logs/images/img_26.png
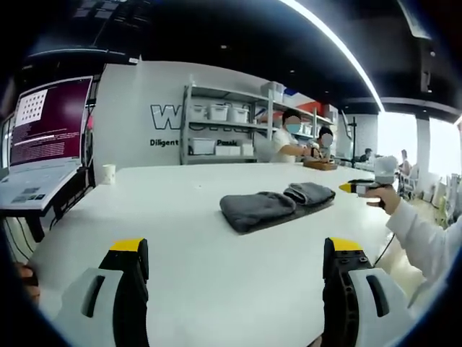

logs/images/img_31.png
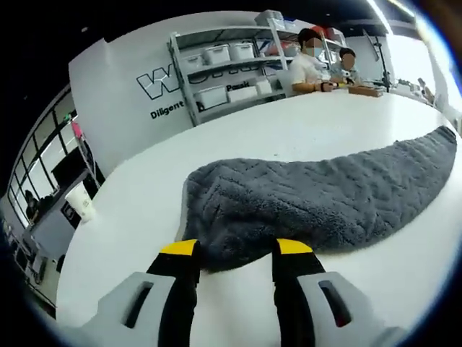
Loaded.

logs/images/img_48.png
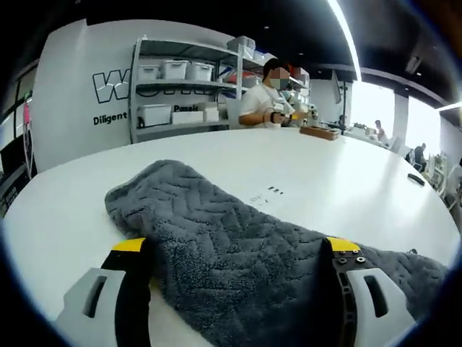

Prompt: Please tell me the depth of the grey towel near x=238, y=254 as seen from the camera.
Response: It's roughly 9 cm from the lens.

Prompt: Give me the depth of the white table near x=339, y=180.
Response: Close to 27 cm.

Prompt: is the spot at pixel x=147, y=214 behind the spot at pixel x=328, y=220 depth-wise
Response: no

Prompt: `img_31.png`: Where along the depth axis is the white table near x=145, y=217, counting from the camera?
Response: The white table near x=145, y=217 sits about 21 cm away.

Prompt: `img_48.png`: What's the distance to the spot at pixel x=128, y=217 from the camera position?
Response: I'd estimate 11 cm.

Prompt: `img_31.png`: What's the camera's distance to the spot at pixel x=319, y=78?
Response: It's 99 cm away.

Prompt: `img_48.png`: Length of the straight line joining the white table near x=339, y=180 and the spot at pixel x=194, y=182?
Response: That's roughly 29 cm.

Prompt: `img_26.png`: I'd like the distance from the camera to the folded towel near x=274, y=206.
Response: Estimated at 37 cm.

